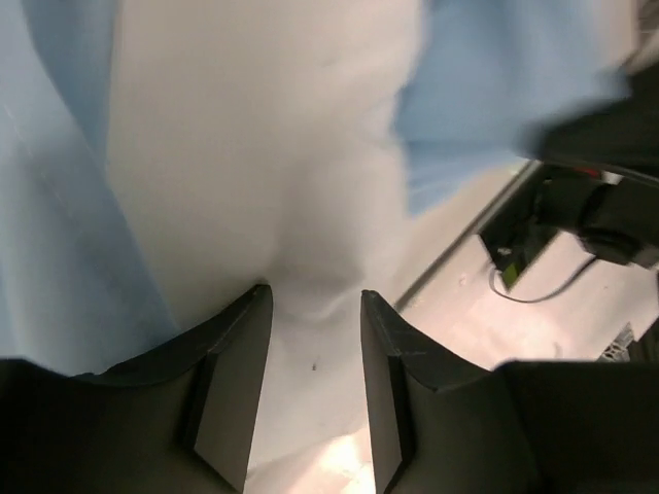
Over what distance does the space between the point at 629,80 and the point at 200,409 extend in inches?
5.62

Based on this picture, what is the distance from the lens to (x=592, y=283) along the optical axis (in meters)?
0.626

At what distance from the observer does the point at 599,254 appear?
40.6cm

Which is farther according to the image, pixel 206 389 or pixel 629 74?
pixel 629 74

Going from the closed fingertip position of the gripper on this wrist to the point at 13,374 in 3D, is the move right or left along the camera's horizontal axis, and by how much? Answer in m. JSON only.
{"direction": "left", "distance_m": 0.021}

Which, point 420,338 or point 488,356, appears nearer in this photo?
point 420,338

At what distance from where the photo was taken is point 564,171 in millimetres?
451

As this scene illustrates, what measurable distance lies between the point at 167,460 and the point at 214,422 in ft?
0.053

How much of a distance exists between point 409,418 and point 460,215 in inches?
15.83

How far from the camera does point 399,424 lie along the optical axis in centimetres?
6.4

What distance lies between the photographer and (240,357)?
0.324 feet

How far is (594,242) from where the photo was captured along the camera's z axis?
0.401 meters

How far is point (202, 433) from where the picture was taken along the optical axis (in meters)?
0.070

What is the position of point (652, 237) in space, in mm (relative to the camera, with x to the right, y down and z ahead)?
(288, -11, 355)

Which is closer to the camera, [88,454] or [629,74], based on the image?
[88,454]

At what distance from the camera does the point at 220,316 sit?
0.359 feet

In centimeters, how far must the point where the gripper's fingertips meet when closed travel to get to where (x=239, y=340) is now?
5.3

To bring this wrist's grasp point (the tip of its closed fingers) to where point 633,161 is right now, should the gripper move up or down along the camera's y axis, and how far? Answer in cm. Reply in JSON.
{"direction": "up", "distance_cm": 4.6}

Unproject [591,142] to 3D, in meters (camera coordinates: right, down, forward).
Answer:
(0.085, -0.035, 0.129)

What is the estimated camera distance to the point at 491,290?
1.651 feet

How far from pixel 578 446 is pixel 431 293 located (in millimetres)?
434

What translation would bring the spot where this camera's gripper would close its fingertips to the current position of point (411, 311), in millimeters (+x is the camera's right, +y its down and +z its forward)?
(96, 51, 295)

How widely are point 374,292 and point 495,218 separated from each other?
36.2 centimetres

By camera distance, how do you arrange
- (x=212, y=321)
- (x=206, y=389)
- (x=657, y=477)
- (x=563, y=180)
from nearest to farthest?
(x=657, y=477) < (x=206, y=389) < (x=212, y=321) < (x=563, y=180)

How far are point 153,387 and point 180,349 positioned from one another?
0.109ft

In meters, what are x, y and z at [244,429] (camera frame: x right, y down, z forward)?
(-0.022, 0.047, 0.106)

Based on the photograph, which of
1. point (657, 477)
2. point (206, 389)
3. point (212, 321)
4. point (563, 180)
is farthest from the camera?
point (563, 180)
